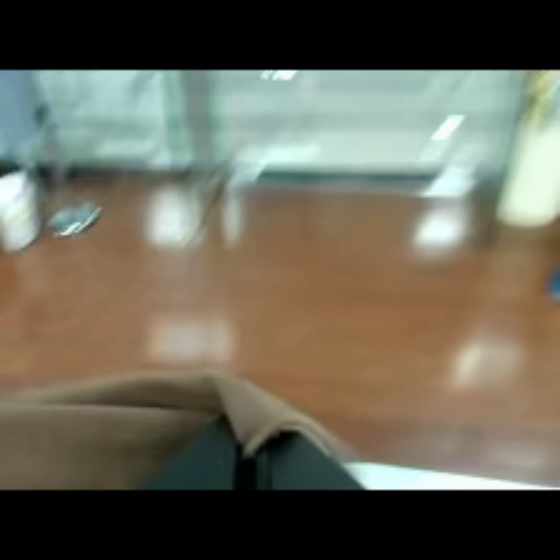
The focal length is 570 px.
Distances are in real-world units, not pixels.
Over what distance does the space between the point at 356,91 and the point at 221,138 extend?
0.875 feet

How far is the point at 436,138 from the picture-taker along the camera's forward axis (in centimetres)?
99.6

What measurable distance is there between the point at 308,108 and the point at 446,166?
266 millimetres

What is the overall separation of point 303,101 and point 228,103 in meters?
0.138

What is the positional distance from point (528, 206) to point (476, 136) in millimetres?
157

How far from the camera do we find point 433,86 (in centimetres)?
93.5

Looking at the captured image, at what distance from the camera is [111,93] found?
1.076m

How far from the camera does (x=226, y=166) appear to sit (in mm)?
1125

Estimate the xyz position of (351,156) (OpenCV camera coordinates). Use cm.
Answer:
(19.9, -28.6, 105.7)

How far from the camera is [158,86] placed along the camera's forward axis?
1039 millimetres

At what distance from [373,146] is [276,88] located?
20.2cm

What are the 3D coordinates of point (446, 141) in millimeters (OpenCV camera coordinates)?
(352, -295, 994)

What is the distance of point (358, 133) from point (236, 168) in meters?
0.246

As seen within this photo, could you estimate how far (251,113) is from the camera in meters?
1.046

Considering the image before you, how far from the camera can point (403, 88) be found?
0.950m

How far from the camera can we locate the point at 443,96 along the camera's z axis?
3.088 feet

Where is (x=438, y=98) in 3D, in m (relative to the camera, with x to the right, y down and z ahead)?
(0.322, -0.351, 0.947)

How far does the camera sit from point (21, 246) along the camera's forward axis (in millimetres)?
987
